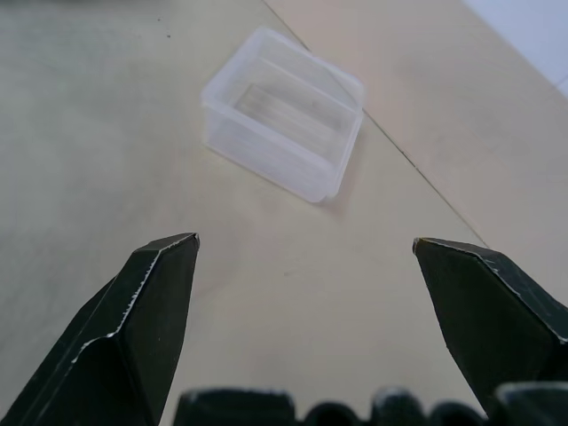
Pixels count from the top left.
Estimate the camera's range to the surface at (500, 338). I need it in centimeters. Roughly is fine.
7 centimeters.
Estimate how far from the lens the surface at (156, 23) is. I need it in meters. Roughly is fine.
0.29 meters.
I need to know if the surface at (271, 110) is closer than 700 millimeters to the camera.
Yes.
